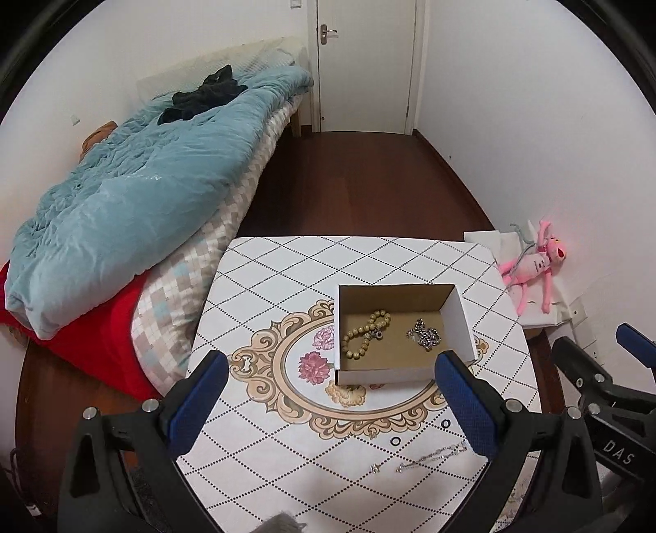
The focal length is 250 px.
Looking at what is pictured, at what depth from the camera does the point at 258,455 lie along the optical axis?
25.4cm

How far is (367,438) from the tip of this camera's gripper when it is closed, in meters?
0.224

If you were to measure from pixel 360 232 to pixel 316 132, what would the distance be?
140.9 centimetres

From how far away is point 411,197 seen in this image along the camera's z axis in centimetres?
134.7

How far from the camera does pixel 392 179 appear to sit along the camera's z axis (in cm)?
146.4

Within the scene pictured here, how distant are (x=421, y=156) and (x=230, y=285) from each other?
184.7 cm

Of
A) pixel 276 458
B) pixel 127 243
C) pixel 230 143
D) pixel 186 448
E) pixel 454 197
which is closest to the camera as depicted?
pixel 186 448

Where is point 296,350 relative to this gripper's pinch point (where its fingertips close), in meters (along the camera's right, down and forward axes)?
(-0.048, 0.069, 0.218)

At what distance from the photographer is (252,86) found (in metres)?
1.043

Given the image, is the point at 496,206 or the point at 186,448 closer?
the point at 186,448

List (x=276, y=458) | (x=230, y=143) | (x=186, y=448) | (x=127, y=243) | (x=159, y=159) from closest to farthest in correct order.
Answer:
(x=186, y=448)
(x=276, y=458)
(x=127, y=243)
(x=159, y=159)
(x=230, y=143)

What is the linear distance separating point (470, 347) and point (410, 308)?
0.392 ft

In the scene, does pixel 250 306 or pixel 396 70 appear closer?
pixel 250 306

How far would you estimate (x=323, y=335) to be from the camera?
363 mm

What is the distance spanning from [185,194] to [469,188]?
1444 millimetres

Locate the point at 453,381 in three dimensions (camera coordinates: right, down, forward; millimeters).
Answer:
(51, 42, 89)

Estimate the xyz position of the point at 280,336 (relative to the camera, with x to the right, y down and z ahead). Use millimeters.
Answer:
(-74, 86, 362)

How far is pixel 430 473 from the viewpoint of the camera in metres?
0.232

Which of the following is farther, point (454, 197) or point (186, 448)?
point (454, 197)

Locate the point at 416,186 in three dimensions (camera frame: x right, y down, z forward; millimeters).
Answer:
(537, -573, 1428)

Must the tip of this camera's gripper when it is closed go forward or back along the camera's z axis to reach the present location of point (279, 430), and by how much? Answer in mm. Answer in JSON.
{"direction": "forward", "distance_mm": 146}

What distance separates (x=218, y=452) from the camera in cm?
25.0

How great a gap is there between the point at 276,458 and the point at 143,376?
282mm

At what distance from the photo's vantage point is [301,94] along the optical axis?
1.423 m

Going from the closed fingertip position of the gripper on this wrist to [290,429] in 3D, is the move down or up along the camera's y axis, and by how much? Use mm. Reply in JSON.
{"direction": "down", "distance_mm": 159}

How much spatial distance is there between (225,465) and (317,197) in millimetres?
1297

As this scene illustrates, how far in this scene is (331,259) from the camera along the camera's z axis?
17.86 inches
